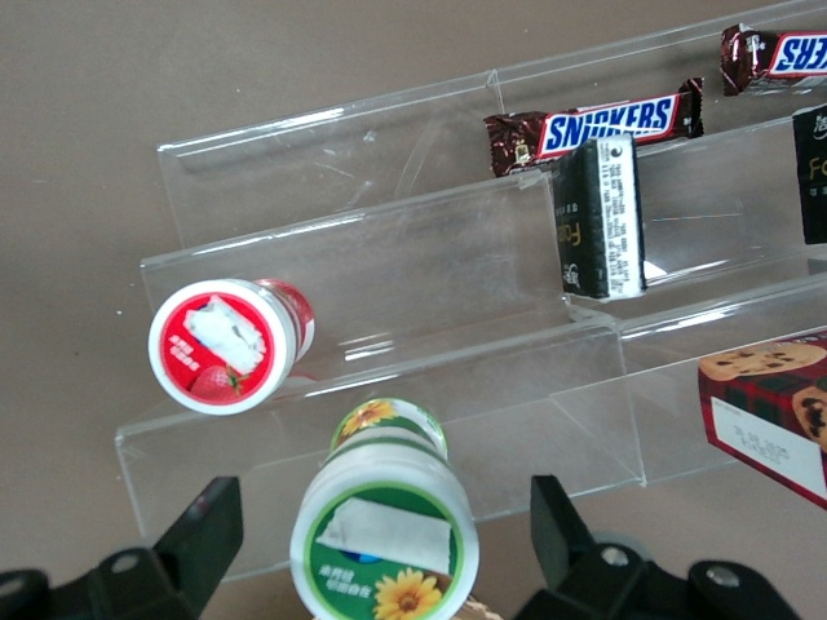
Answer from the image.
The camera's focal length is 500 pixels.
Looking through the camera, the green gum is about 139 mm away.
The tool-frame vertical offset from the gripper line to the green gum comes out to 10 mm down.
